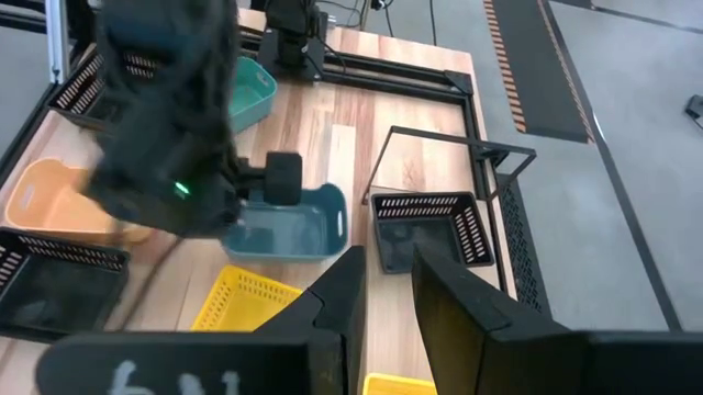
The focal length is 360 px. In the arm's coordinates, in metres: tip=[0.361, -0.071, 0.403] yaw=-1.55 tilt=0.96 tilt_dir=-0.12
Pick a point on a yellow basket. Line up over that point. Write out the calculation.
Yellow basket: at (247, 297)
Where the gripper would land: (297, 392)
Error right in the image ≈ -0.081 m
Error up in the image ≈ 0.113 m
Image right, in the arm's axes = (cos(yaw), sin(yaw)) = (cos(-1.55), sin(-1.55)) = (0.021, -1.000)
Image up, in the arm's axes = (-sin(yaw), cos(yaw)) = (1.000, 0.021)
Move = error right · image right + error up · image up = -0.081 · (0.021, -1.000) + 0.113 · (1.000, 0.021) = (0.111, 0.083) m
New position = tip + move = (0.361, -0.071) + (0.111, 0.083) = (0.472, 0.012) m
Length of the move = √(0.111² + 0.083²) = 0.139 m
Lined up already (within 0.02 m)? 0.139 ≥ 0.02, so no
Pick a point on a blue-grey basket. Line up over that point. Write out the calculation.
Blue-grey basket: at (299, 232)
Where the gripper would land: (297, 392)
Error right in the image ≈ -0.021 m
Error up in the image ≈ 0.208 m
Image right, in the arm's axes = (cos(yaw), sin(yaw)) = (cos(-1.55), sin(-1.55)) = (0.021, -1.000)
Image up, in the arm's axes = (-sin(yaw), cos(yaw)) = (1.000, 0.021)
Move = error right · image right + error up · image up = -0.021 · (0.021, -1.000) + 0.208 · (1.000, 0.021) = (0.208, 0.025) m
New position = tip + move = (0.361, -0.071) + (0.208, 0.025) = (0.569, -0.046) m
Length of the move = √(0.208² + 0.025²) = 0.209 m
Lined up already (within 0.02 m)? 0.209 ≥ 0.02, so no
